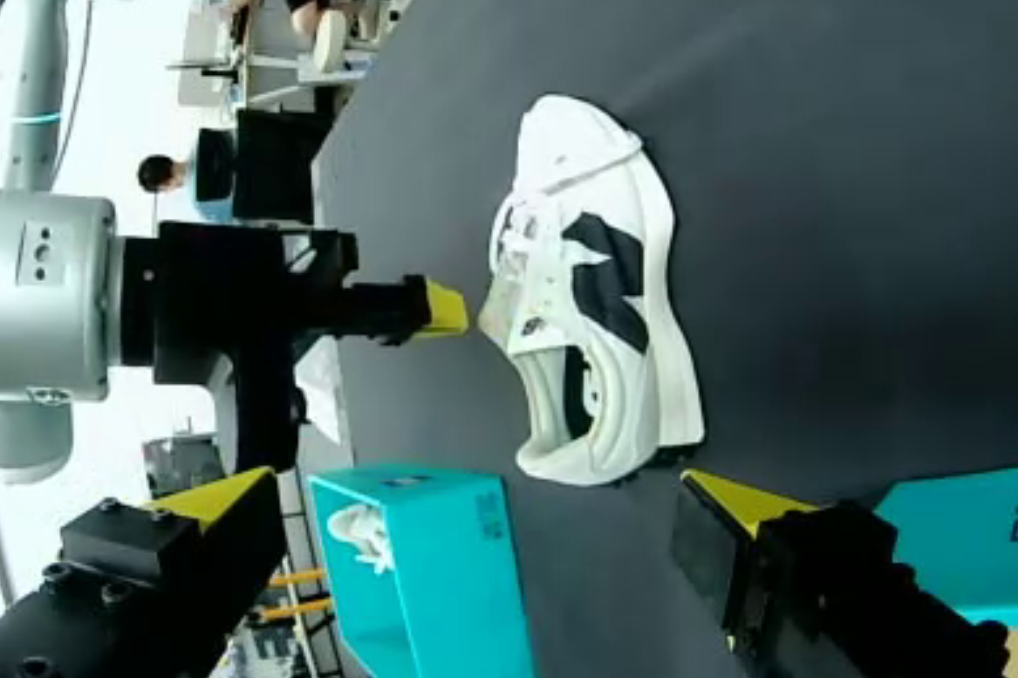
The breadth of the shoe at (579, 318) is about 13 cm.
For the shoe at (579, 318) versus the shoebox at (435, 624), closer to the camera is the shoe.
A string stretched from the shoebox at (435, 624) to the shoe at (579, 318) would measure 38 cm.
